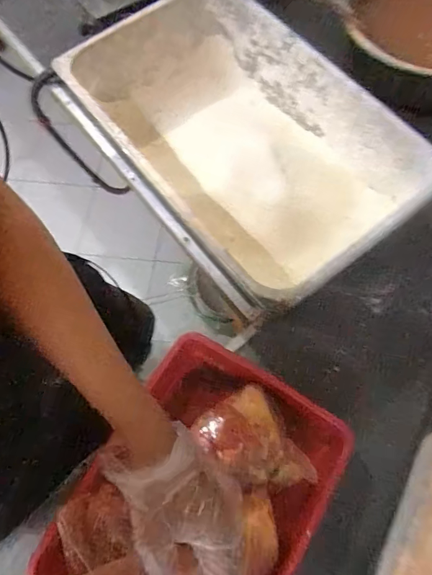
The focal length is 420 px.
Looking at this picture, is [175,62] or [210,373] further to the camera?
[175,62]

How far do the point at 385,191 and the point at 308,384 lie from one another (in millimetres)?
323

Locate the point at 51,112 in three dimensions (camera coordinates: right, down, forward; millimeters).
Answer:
(-356, -381, 906)

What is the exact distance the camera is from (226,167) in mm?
744

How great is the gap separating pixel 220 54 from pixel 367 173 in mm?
369

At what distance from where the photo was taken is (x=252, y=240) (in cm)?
65.4

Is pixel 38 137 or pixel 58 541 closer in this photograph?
pixel 58 541

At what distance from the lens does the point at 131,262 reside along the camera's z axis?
5.272 feet

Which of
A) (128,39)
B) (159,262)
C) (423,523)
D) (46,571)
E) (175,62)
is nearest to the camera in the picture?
(423,523)

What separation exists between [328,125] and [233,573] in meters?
0.63

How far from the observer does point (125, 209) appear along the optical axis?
1.59 metres

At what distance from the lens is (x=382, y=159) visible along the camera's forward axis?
614 mm

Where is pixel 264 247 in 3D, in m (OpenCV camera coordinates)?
(0.076, -0.062, 0.642)

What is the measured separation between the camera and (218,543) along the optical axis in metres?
0.35

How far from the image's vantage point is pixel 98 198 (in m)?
1.59

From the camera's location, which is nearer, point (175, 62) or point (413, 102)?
point (413, 102)

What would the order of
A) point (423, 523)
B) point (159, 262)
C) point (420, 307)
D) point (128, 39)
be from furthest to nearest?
point (159, 262), point (128, 39), point (420, 307), point (423, 523)

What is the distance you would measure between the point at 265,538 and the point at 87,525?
215mm

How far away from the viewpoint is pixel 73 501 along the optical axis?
1.700 ft

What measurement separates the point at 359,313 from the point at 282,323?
11.8 cm

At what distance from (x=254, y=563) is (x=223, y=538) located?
163mm

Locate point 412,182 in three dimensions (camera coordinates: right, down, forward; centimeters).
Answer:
(29.2, -15.7, 60.3)

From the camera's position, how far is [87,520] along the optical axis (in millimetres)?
514
